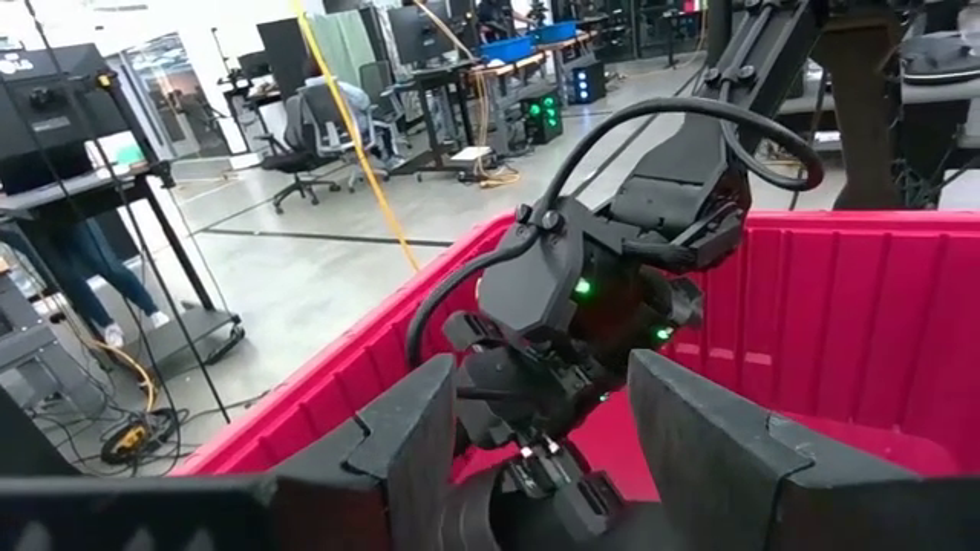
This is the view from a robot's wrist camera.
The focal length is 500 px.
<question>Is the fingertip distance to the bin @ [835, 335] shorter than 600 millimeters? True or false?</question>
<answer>true</answer>
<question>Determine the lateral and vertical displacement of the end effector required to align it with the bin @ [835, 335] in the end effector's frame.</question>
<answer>283 millimeters to the right and 133 millimeters down</answer>
